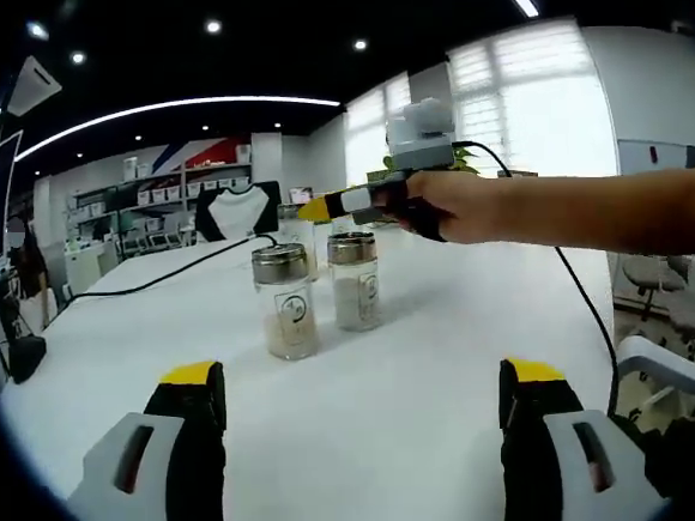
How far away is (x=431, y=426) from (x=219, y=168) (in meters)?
5.239

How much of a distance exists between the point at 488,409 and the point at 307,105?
5.363 metres

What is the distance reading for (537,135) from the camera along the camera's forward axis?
156.8 centimetres

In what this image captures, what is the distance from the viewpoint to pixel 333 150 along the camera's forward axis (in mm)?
4494

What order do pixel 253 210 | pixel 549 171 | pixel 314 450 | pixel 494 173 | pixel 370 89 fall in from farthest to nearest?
pixel 370 89 → pixel 494 173 → pixel 549 171 → pixel 253 210 → pixel 314 450

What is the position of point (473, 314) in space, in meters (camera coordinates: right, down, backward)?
(0.131, 0.057, -0.235)

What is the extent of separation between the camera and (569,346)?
14.1cm

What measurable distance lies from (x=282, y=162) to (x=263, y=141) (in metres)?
0.627

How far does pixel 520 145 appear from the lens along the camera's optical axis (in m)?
1.746

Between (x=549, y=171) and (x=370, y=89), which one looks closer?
(x=549, y=171)

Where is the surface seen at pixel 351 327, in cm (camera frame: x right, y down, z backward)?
(0.4, 6.3, -23.2)

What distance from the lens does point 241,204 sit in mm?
1154

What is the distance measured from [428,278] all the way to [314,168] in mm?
5342

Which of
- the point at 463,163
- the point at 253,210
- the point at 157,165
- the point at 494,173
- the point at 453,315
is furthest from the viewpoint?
the point at 157,165

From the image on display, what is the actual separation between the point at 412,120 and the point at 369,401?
24.0 centimetres

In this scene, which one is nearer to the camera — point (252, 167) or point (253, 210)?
point (253, 210)

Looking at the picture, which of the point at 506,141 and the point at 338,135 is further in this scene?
the point at 338,135

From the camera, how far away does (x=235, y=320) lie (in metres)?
0.266

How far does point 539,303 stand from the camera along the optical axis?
22.8 centimetres

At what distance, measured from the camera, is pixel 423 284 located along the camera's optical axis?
1.118ft

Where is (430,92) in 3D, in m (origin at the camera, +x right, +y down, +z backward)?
(0.963, -2.001, -2.403)

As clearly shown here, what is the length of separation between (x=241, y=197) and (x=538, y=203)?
4.106ft

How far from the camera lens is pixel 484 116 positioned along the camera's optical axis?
1.971m
